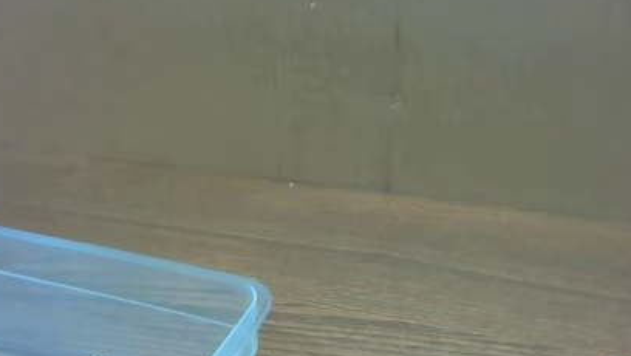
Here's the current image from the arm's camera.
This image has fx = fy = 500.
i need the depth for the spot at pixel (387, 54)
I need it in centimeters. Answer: 57.7cm
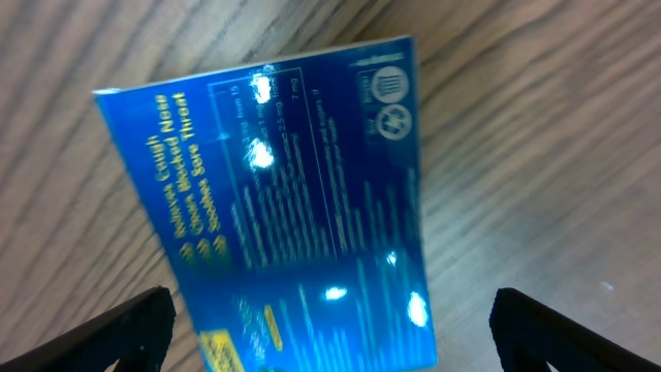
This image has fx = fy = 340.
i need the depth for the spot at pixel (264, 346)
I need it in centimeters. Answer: 11.2cm
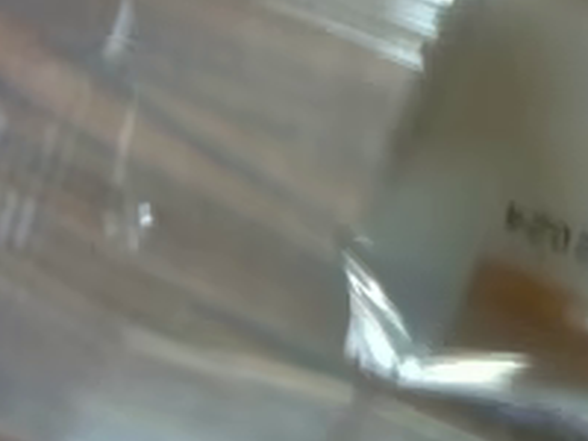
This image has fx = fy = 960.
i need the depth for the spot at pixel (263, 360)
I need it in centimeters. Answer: 22.1cm
